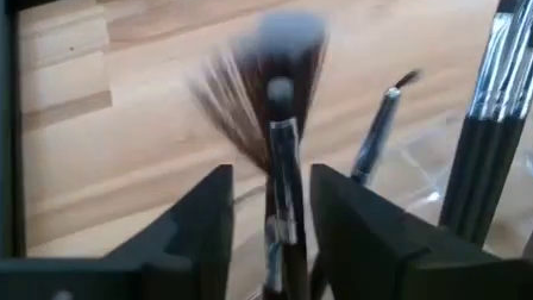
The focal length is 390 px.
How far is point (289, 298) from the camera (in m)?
0.100
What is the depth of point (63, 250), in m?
0.189
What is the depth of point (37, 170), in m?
0.212
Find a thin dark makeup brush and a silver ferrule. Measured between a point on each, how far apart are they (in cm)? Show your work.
Thin dark makeup brush: pixel (468, 154), depth ≈ 11.0 cm
Silver ferrule: pixel (282, 130), depth ≈ 10.2 cm
Difference across the image ≈ 5.5 cm
Depth difference = 11.0 - 10.2 = 0.8 cm
Total distance = sqrt(difference across the image^2 + depth difference^2) = sqrt(5.5^2 + 0.8^2) = 5.6 cm
